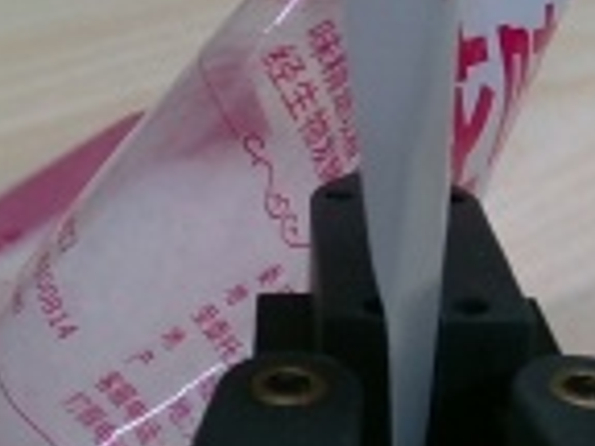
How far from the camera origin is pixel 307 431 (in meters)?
0.069

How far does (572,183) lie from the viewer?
0.728ft

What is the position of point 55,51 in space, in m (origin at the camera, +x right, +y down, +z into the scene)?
(-0.065, -0.046, 0.245)

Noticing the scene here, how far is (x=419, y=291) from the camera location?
79 mm

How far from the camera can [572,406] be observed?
0.232 feet

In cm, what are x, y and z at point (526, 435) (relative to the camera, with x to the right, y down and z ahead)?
(1.8, 1.7, 7.0)

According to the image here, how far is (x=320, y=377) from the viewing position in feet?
0.250

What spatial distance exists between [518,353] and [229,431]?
1.11 inches

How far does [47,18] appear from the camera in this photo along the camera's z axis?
9.91 inches

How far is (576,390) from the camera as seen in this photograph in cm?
7.5

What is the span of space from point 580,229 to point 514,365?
143mm

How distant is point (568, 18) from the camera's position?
0.834ft

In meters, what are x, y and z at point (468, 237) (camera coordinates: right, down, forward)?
(0.018, 0.002, 0.095)

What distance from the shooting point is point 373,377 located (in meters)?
0.081
